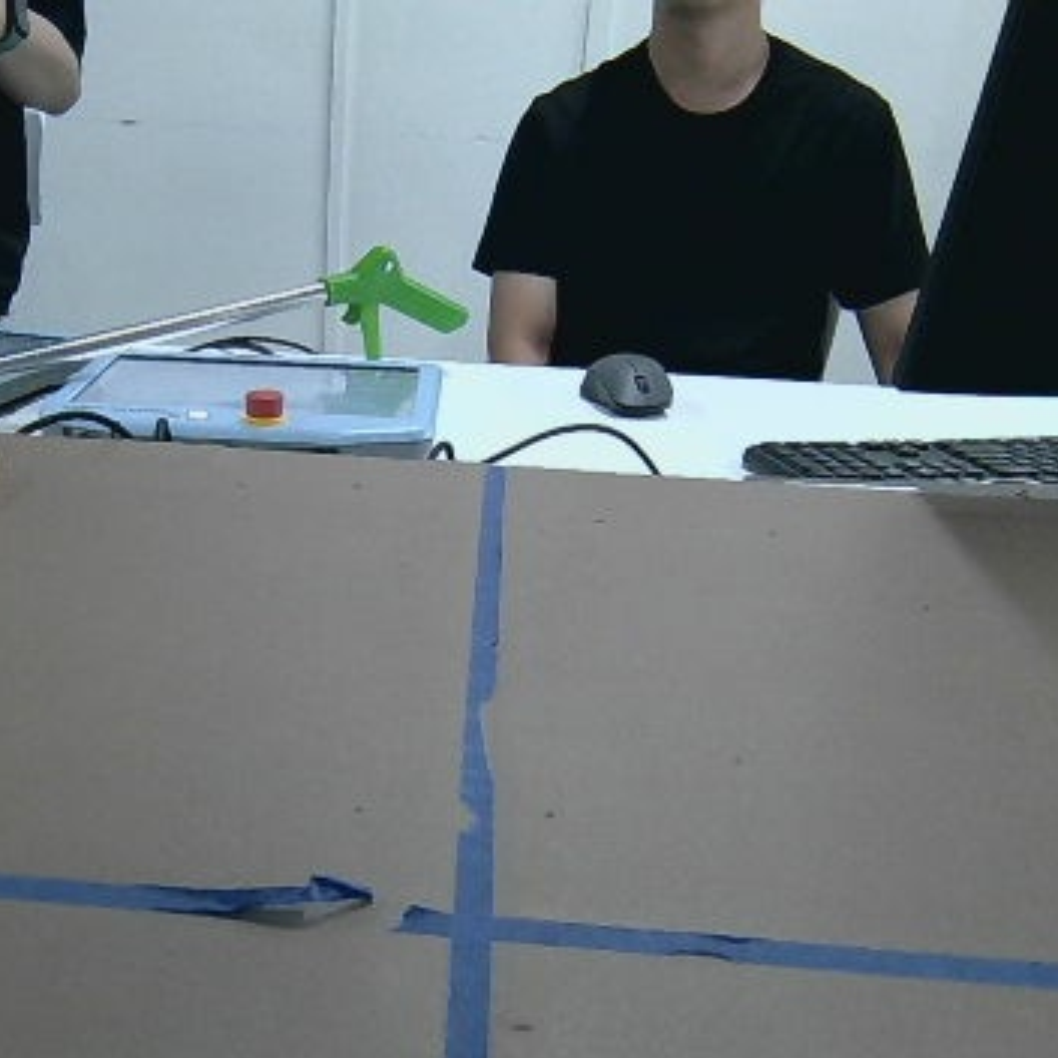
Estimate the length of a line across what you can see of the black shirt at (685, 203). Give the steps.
Real size ≈ 48.9 cm
Endpoints: (496, 195), (914, 214)
Size in the image = √((914 − 496)² + (214 − 195)²) = 418 px
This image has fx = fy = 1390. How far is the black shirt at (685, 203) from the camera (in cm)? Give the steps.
Distance = focal length × real size ÷ size in the image = 1390 × 48.9 ÷ 418 = 162.6 cm
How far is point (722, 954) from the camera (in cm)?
34.3
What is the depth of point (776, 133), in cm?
158.5
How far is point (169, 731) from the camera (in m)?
0.435
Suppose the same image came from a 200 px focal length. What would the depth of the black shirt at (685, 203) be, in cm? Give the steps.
Distance = focal length × real size ÷ size in the image = 200 × 48.9 ÷ 418 = 23.4 cm
